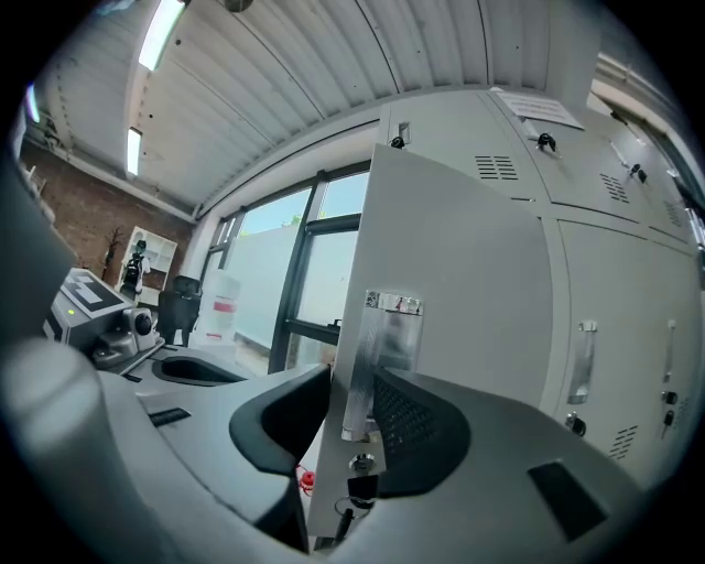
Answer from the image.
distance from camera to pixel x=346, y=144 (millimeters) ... 1192
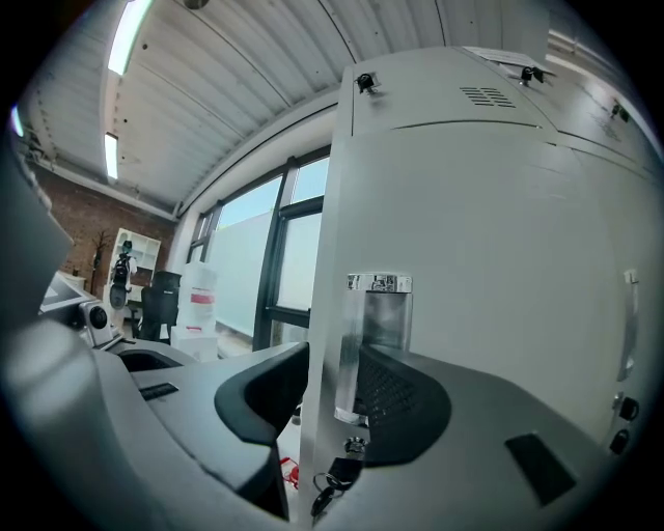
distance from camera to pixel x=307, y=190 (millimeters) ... 1309
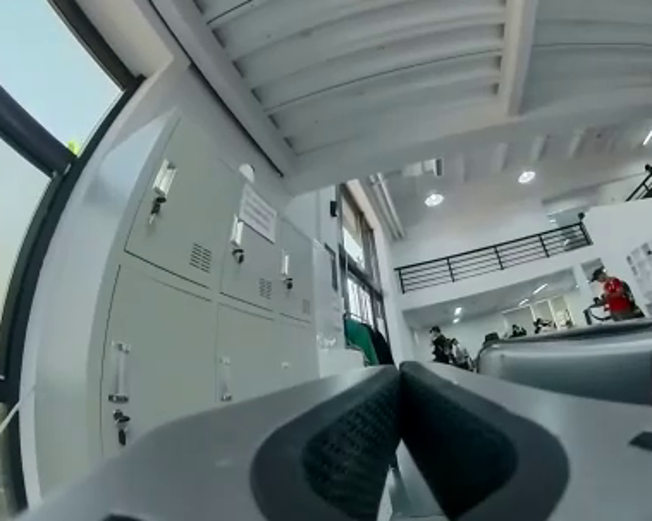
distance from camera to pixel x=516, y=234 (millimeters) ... 5595
